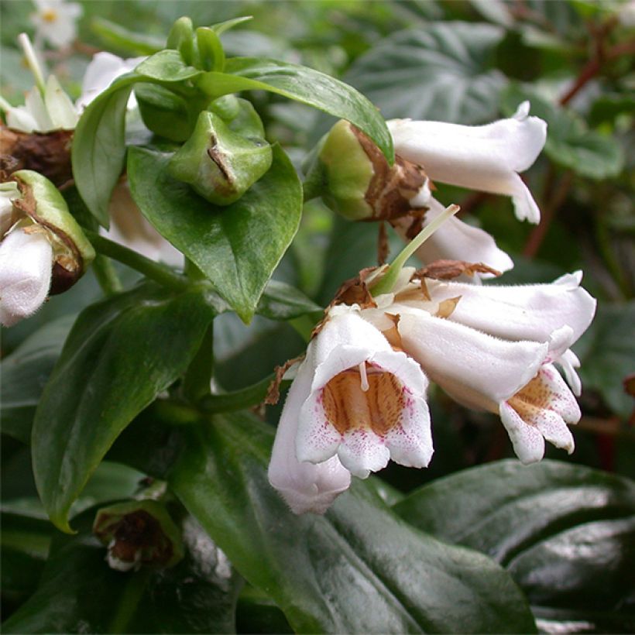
<question>Looking at this photo, what's the depth of the white flower @ <499, 351> in cm? Answer in a sentence.</question>
<answer>From the lens, the white flower @ <499, 351> is about 21.3 cm away.</answer>
<question>How much distance separates the camera from the green leaf @ <108, 382> in cm? Answer in a sentence.</question>
<answer>In this image, the depth of the green leaf @ <108, 382> is roughly 24.3 cm.</answer>
